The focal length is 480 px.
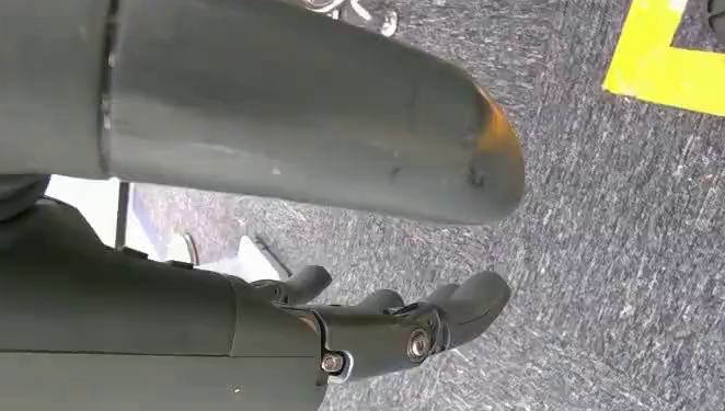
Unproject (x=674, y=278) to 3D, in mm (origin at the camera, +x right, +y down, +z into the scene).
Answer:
(328, 77, 484)

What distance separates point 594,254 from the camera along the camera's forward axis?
1.815ft

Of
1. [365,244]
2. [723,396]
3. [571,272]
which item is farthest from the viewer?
[365,244]

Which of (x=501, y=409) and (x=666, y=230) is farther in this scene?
(x=501, y=409)

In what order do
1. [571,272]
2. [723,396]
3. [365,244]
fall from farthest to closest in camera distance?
[365,244] → [571,272] → [723,396]

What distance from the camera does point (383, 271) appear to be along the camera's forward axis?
0.863 metres

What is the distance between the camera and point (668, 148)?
1.595 feet

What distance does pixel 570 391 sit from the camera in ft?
1.900

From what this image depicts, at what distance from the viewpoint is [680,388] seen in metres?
0.481

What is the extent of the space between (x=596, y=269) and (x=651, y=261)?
0.204 feet

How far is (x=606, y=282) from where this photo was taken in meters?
0.541

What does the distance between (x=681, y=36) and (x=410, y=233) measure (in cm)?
46.9

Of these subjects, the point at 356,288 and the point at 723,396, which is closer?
the point at 723,396

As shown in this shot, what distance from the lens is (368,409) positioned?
35.70 inches

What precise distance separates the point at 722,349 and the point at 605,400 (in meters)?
0.146

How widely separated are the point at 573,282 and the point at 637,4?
1.060 ft

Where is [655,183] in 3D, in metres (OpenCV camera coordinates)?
(0.315, -0.024, 0.498)

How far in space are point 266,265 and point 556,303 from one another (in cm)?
77.0

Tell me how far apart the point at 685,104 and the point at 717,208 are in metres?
0.110

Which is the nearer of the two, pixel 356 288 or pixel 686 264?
pixel 686 264

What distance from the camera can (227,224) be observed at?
56.11 inches

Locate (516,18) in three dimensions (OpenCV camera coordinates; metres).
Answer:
(0.207, -0.252, 0.632)

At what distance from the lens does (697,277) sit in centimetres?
46.8
